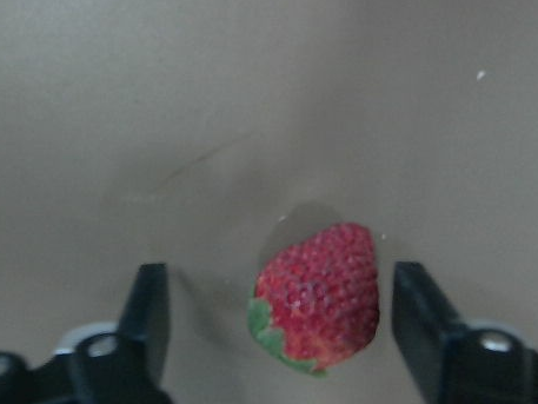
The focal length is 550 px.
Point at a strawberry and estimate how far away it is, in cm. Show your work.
Location: (314, 303)
Opposite edges: (259, 341), (374, 263)
Apparent size = sqrt((374 - 259)**2 + (341 - 263)**2) = 139 px
True size ~ 3.4 cm
Distance = focal length * true size / apparent size = 550 * 3.4 / 139 = 13.5 cm
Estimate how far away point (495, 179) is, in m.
0.148
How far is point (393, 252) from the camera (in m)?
0.155
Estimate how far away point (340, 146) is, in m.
0.142
